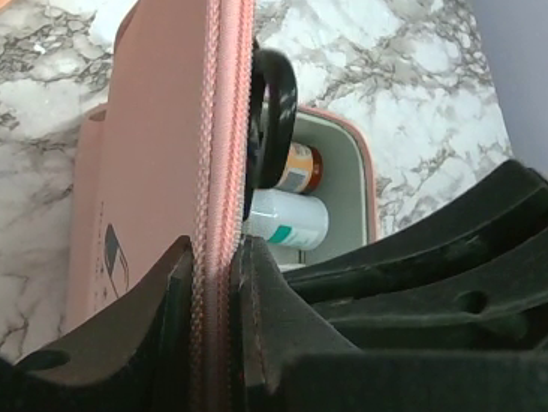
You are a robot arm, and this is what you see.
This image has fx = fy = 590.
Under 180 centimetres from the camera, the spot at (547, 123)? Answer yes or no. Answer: yes
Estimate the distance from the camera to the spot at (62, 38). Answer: 41.0 centimetres
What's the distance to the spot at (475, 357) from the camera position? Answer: 3.5 centimetres
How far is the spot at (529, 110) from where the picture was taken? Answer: 85.1 centimetres
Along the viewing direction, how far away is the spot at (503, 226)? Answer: 19.6 centimetres
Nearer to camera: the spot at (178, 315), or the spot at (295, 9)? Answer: the spot at (178, 315)
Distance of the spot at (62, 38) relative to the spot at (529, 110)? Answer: 68.1 centimetres
